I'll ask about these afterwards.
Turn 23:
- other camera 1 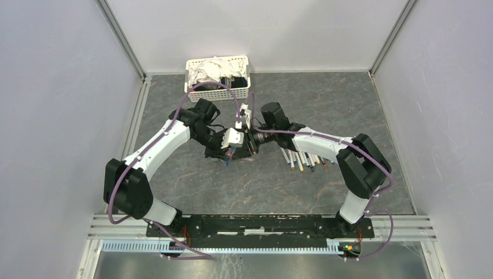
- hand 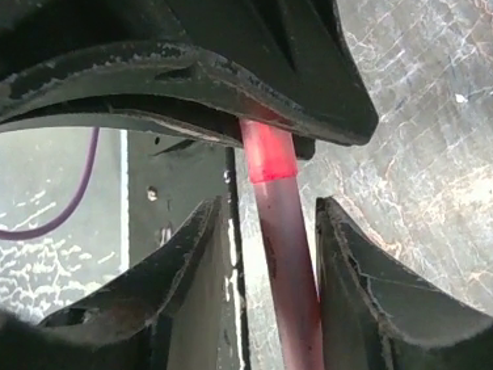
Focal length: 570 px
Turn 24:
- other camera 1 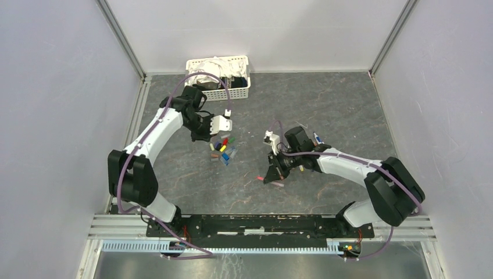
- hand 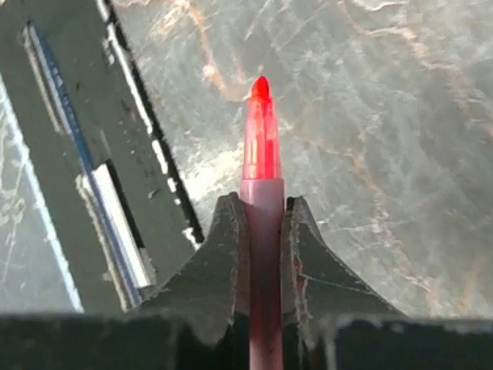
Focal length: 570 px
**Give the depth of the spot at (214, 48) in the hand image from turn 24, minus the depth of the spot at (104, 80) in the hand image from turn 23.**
15.3 centimeters.

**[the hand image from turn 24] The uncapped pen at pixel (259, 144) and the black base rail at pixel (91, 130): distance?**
20.3 centimeters.

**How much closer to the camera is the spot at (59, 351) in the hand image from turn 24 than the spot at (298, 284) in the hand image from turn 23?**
10.3 centimeters.

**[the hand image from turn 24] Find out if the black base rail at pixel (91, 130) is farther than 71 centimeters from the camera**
No.

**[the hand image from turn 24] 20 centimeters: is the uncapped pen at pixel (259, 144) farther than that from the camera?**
No.

